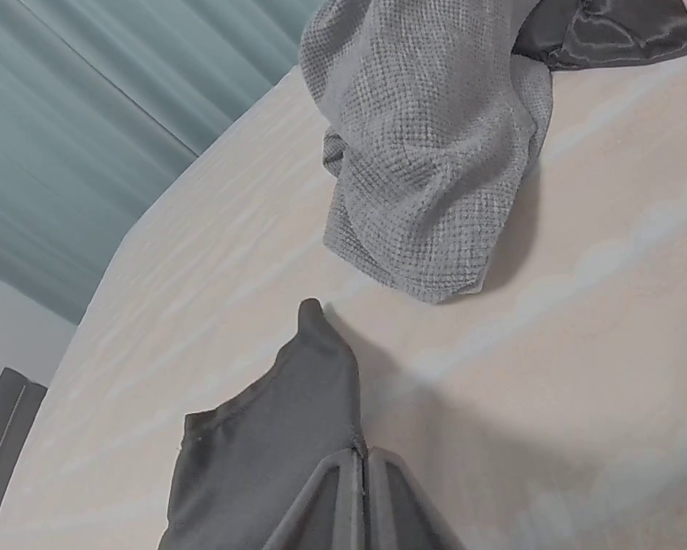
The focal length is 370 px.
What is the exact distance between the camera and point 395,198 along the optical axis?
0.516ft

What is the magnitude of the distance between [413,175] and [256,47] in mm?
1366

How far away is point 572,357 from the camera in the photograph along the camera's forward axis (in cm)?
12.2

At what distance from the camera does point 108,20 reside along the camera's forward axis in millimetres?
1092

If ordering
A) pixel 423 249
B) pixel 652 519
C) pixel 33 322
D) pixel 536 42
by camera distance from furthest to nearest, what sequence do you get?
pixel 33 322, pixel 536 42, pixel 423 249, pixel 652 519

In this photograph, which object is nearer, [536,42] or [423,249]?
[423,249]

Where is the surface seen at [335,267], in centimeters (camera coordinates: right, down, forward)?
(-0.5, -0.5, 25.2)

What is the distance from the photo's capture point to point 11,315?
1.889m

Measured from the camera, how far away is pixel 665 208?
0.122m

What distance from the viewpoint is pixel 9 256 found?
1.880m

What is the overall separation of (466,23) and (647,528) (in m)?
0.224

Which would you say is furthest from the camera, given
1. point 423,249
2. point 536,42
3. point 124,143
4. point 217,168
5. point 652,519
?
point 124,143

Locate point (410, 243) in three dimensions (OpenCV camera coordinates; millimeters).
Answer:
(27, -12, 149)

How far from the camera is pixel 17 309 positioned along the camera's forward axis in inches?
76.82

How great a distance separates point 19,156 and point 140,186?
69.0 cm

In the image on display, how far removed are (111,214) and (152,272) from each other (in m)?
1.389

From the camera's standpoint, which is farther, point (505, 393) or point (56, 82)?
point (56, 82)

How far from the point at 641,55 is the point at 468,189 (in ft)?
0.515

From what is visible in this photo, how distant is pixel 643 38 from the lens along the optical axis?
159mm

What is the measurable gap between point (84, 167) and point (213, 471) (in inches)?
72.87

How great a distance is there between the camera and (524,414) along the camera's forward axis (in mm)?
123

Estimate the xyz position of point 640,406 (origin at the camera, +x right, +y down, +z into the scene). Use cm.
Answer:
(9.5, 4.3, 9.7)

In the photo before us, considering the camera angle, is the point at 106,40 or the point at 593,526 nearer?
the point at 593,526
